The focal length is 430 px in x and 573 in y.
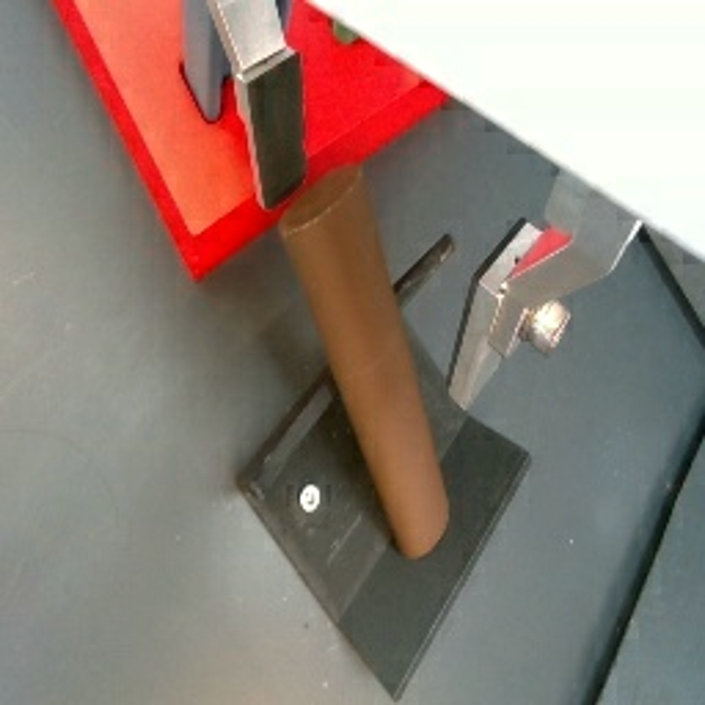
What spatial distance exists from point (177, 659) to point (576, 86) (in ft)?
0.74

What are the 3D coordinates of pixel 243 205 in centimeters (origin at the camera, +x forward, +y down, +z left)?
(19.2, -4.9, 4.5)

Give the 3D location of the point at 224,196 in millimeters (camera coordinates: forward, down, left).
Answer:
(188, -51, 53)

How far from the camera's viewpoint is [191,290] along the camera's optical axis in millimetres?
228

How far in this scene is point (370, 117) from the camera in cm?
22.0

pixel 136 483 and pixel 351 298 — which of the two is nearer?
pixel 351 298

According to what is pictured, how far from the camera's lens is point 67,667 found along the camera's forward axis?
0.613ft

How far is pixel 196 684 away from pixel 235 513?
0.06 meters

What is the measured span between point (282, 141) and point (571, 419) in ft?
0.83

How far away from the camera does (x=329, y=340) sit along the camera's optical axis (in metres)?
0.16

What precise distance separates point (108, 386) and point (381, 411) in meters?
0.14

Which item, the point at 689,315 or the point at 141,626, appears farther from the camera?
the point at 689,315

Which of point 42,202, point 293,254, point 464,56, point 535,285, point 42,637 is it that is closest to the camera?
point 464,56

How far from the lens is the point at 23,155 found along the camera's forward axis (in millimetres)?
212

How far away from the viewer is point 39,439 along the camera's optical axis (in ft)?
0.65

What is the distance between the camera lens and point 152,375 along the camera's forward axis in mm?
216

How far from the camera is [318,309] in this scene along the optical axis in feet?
0.50

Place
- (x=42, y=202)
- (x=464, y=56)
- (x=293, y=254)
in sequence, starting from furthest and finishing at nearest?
(x=42, y=202) → (x=293, y=254) → (x=464, y=56)

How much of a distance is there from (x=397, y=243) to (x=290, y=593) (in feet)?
0.55

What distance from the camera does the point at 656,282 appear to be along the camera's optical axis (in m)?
0.35

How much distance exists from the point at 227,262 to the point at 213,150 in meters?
0.06

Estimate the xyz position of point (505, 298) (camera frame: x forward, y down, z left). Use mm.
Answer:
(105, -10, -39)

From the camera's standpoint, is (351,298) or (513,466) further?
(513,466)
